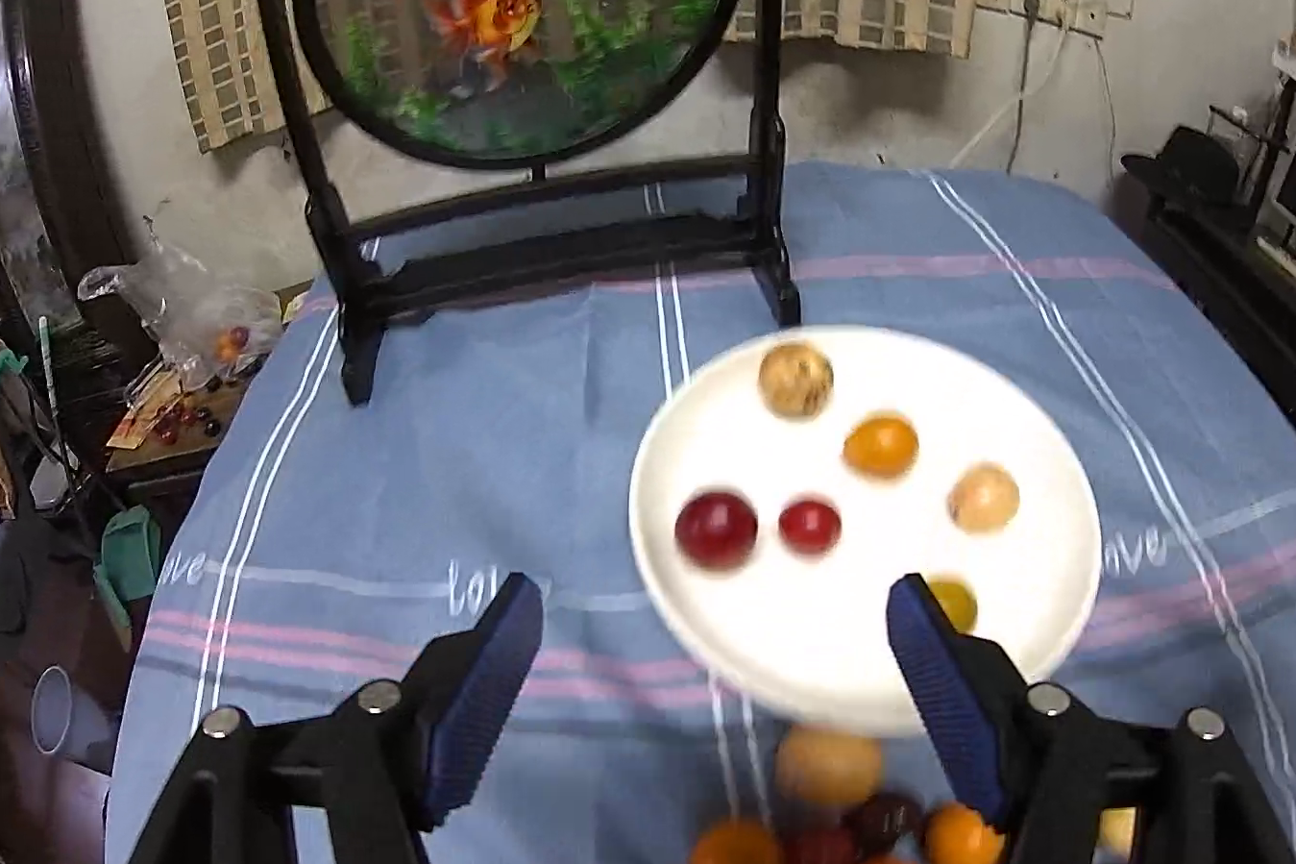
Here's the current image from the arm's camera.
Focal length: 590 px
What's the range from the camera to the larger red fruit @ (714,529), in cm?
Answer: 27.0
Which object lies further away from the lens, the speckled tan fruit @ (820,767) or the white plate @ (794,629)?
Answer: white plate
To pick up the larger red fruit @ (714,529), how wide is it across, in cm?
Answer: 3.8
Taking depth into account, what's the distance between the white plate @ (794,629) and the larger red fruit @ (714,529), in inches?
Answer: 2.5
